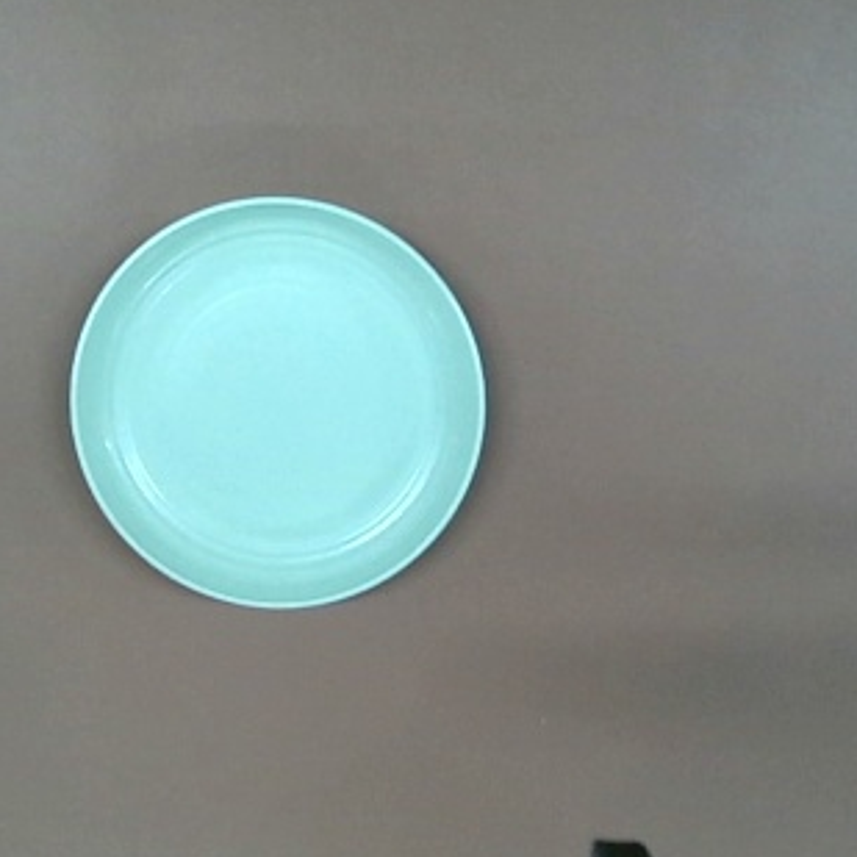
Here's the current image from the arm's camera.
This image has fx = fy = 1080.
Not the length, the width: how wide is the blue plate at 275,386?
About 197 millimeters.
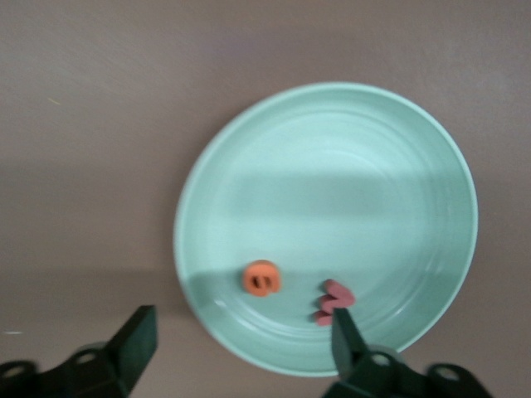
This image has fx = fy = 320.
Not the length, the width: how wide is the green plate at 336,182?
About 196 millimeters.
